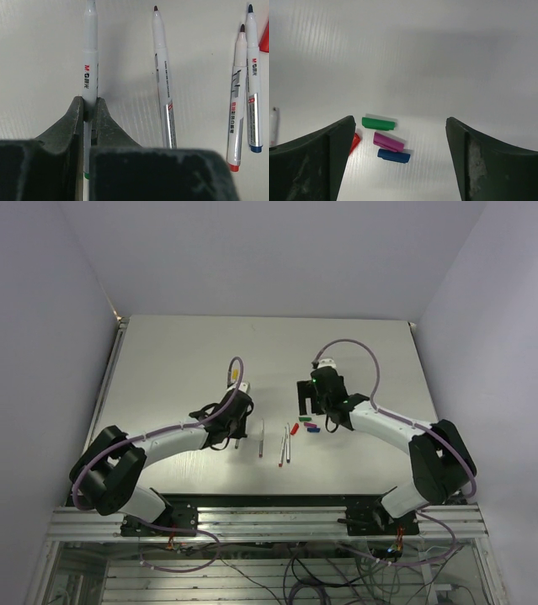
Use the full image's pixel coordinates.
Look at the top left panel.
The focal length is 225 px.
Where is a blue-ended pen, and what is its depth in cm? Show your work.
Location: (251, 92)
Edges: (250, 4), (255, 152)
Apparent size = √((255 - 250)² + (152 - 4)²) = 148 px
Real size ≈ 13.5 cm
Distance from the camera = focal length · real size / apparent size = 225 · 13.5 / 148 = 20.5 cm
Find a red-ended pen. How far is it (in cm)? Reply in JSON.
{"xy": [235, 103], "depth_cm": 19.7}
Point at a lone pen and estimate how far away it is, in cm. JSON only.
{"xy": [162, 75], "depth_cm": 18.3}
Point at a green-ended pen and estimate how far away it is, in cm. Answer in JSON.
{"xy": [91, 52], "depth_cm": 12.8}
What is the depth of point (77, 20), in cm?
17.2
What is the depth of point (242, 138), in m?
0.202
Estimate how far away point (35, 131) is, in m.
0.184
